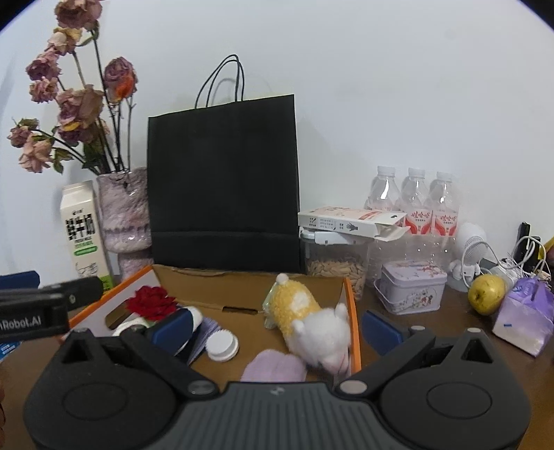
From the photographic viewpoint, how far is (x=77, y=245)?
37.8 cm

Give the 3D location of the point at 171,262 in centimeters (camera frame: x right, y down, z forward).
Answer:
(-18.2, 6.2, 41.6)

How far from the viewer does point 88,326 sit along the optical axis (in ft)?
0.82

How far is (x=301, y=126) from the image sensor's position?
17.77 inches

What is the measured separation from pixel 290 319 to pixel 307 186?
0.919 feet

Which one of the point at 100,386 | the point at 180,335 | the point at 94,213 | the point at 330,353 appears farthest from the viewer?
the point at 94,213

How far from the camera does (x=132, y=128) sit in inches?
19.12

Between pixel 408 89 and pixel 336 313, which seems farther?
pixel 408 89

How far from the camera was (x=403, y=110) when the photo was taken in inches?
16.40

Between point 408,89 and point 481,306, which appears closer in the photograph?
point 481,306

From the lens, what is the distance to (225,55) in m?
0.43

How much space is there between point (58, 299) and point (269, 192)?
0.974ft

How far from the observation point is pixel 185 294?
40.9 cm

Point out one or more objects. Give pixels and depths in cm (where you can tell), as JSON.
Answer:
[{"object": "tin", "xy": [411, 291], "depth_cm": 35.0}, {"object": "apple", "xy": [486, 294], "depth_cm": 30.1}, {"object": "seed jar", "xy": [333, 267], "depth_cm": 39.9}, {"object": "white cap", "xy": [222, 345], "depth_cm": 28.2}, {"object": "yellow-and-white plush toy", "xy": [306, 319], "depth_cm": 22.3}, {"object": "purple pack", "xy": [525, 316]}]

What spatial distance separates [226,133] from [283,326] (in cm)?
27.5

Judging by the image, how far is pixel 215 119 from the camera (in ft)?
1.18

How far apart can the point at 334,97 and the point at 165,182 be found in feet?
1.09

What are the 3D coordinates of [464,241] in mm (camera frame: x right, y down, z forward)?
(357, 21, 400)
